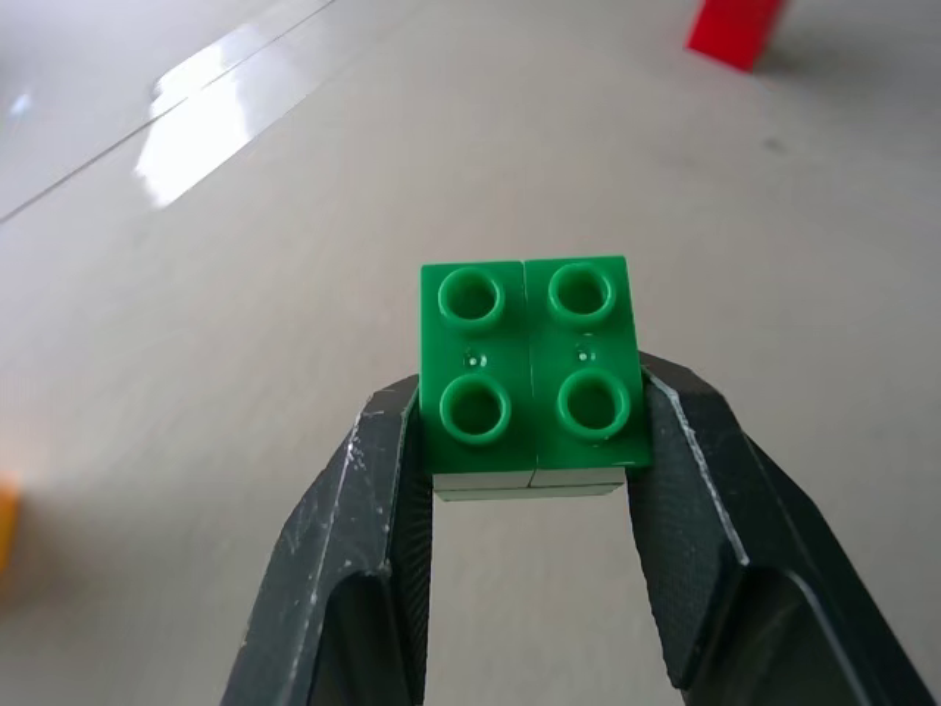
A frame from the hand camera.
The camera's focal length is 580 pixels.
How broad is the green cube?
1.3 in
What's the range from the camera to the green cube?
3.4 in
